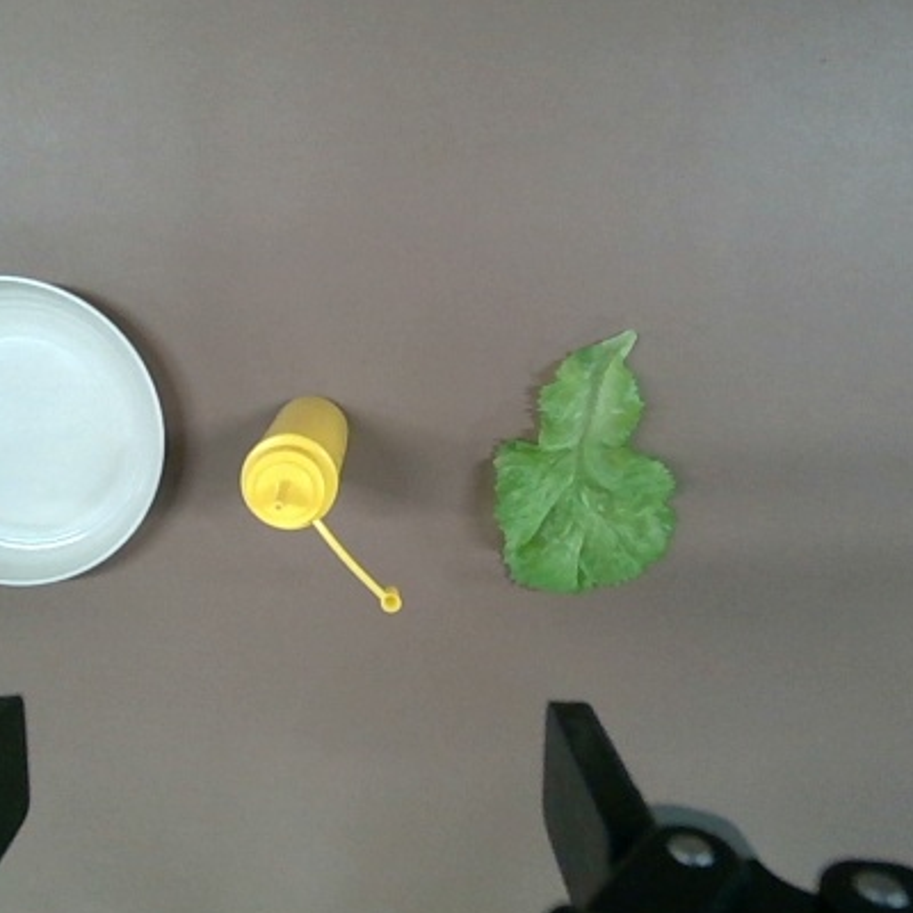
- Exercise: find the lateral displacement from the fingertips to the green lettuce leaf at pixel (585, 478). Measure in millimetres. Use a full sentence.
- The sideways correction needed to align the end effector with the green lettuce leaf at pixel (585, 478) is 158 mm right.
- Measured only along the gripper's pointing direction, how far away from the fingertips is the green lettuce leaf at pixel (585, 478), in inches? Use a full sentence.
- The remaining forward travel before the fingers are even with the green lettuce leaf at pixel (585, 478) is 14.9 in.
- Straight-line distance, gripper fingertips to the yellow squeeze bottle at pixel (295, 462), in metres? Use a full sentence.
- The yellow squeeze bottle at pixel (295, 462) lies roughly 0.259 m from the fingertips.
